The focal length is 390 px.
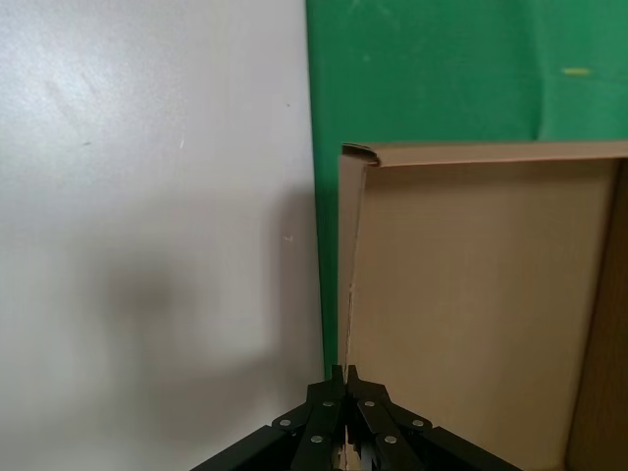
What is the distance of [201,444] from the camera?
258 millimetres

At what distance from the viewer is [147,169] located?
8.81 inches

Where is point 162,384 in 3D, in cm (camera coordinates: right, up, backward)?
(-9.7, -9.3, -24.1)

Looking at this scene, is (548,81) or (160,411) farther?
(548,81)

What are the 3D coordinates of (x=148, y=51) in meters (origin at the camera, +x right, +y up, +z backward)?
(-0.096, 0.106, -0.218)

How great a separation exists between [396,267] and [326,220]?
0.236 feet

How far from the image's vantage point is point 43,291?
209 millimetres

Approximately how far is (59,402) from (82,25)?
0.691ft

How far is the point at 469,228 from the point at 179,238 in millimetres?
181

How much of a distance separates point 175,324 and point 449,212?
0.184 metres

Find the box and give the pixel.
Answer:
(470, 313)

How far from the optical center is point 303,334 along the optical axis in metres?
0.291

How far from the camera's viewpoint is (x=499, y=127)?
1.210ft

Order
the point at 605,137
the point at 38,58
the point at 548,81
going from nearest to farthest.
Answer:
1. the point at 38,58
2. the point at 548,81
3. the point at 605,137

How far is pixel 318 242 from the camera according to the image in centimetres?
28.8

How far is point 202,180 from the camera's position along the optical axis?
239 millimetres

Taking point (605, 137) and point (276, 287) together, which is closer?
point (276, 287)

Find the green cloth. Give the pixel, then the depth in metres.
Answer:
[442,69], 0.324 metres

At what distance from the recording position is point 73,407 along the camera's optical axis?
0.722 ft
